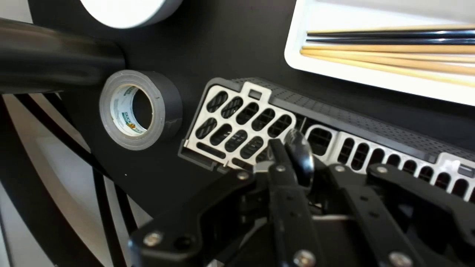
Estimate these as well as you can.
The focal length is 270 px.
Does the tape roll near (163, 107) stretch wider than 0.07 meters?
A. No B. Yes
B
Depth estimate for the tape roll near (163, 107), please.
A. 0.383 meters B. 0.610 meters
A
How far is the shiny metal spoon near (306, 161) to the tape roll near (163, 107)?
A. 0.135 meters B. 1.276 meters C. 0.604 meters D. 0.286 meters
D
